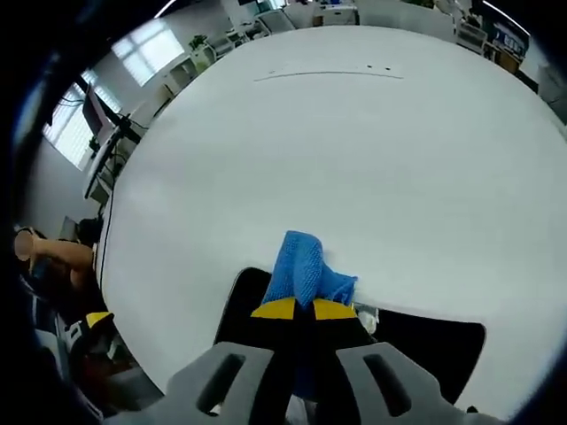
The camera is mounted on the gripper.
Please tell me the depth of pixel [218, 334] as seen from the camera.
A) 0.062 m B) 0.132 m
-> B
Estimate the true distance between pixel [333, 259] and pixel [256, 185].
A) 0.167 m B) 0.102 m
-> B
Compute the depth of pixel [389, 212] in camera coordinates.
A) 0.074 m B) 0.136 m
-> B
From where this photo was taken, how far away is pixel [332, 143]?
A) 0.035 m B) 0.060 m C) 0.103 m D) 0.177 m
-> D
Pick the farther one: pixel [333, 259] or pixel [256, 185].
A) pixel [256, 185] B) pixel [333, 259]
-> A
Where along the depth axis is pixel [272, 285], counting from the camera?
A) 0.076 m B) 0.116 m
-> B
